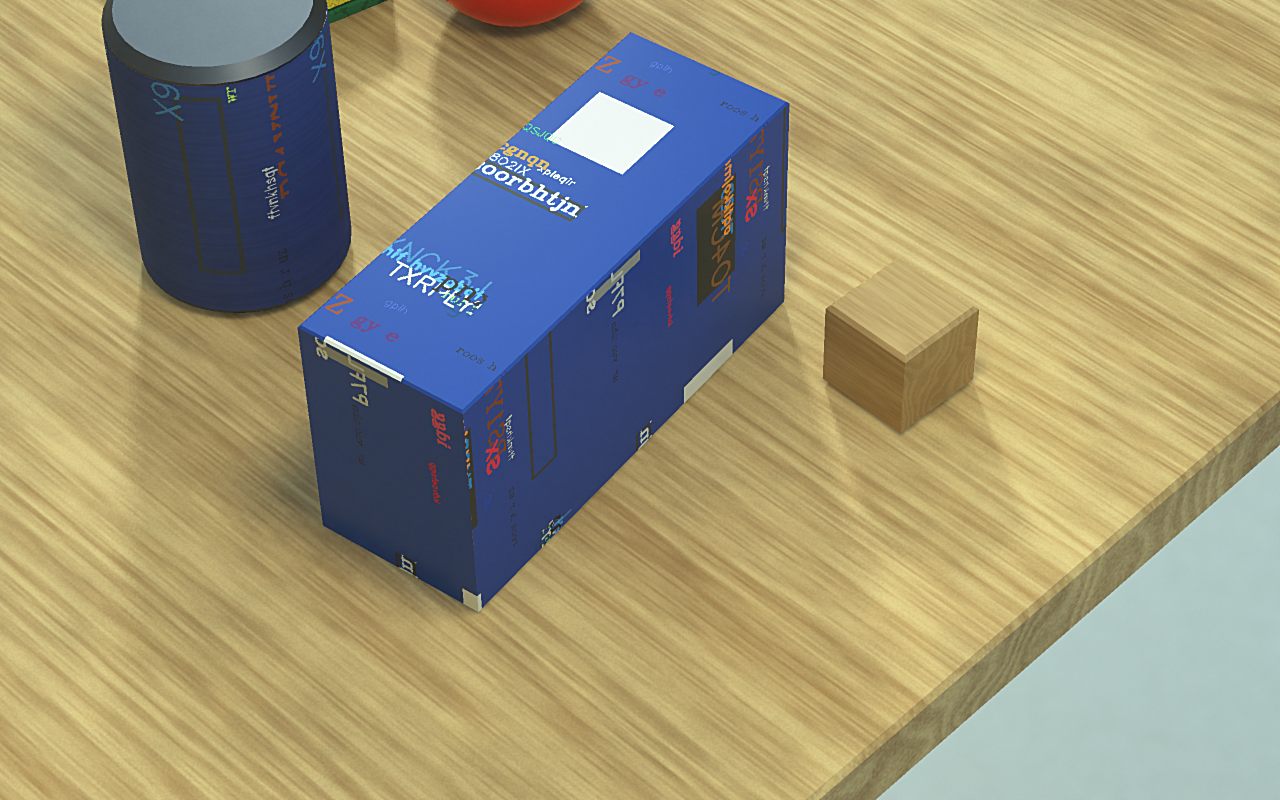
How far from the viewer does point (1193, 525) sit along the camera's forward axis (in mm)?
2068

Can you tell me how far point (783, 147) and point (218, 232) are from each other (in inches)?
7.54

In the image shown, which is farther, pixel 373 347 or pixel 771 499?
pixel 771 499

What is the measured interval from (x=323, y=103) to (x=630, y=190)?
119 millimetres

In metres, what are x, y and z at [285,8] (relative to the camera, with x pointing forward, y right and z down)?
(1.026, -0.116, -0.128)

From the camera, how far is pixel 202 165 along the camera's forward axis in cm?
103.1

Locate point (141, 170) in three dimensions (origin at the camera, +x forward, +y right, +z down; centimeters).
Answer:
(104.8, -16.7, -7.7)

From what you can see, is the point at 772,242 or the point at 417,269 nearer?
the point at 417,269

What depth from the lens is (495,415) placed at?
0.941 meters

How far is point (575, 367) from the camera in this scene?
97.2 centimetres

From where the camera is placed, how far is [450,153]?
114.2 cm

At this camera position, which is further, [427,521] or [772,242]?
[772,242]

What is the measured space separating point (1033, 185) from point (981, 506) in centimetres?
15.8

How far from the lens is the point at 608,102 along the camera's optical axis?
40.16 inches

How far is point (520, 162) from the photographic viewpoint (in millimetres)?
1000

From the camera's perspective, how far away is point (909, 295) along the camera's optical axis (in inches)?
40.74

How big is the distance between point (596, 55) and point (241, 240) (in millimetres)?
187
